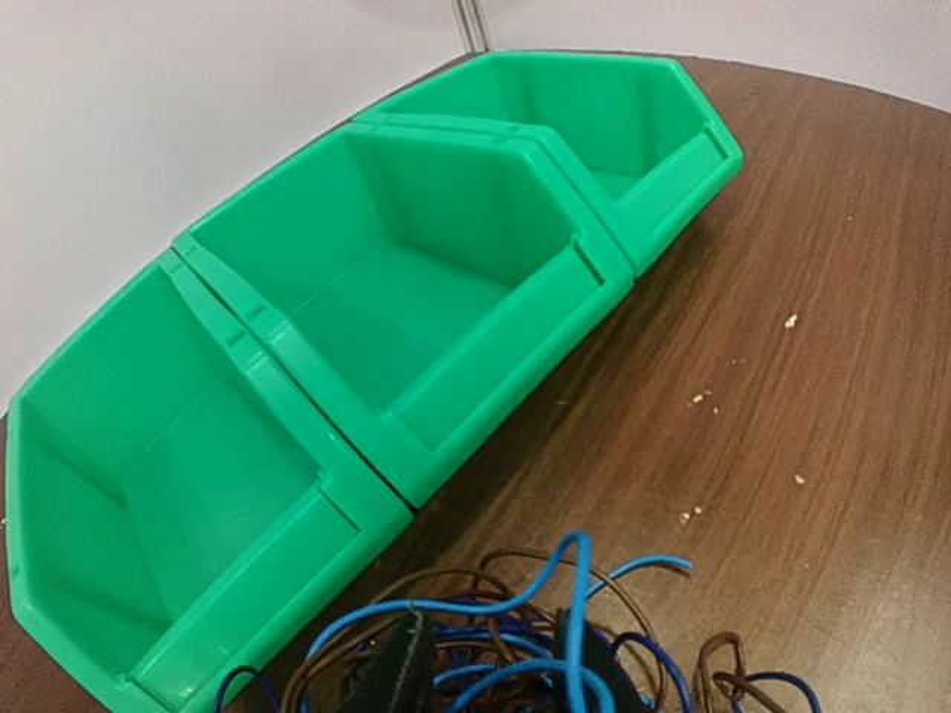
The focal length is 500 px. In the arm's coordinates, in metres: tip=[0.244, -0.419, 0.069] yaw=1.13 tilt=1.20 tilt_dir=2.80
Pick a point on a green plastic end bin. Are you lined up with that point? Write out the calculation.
Green plastic end bin: at (189, 508)
Spot straight below the gripper: (523, 660)
Error right in the image ≈ -0.159 m
Error up in the image ≈ 0.064 m
Image right, in the arm's axes = (cos(yaw), sin(yaw)) = (cos(1.13), sin(1.13)) = (0.427, 0.904)
Image up, in the arm's axes = (-sin(yaw), cos(yaw)) = (-0.904, 0.427)
Move = error right × image right + error up × image up = -0.159 × (0.427, 0.904) + 0.064 × (-0.904, 0.427) = (-0.126, -0.116) m
Goal = tip + move = (0.244, -0.419) + (-0.126, -0.116) = (0.118, -0.535) m
Distance to move = √((-0.126)² + (-0.116)²) = 0.171 m
Lined up (within 0.02 m)? 0.171 ≥ 0.02, so no
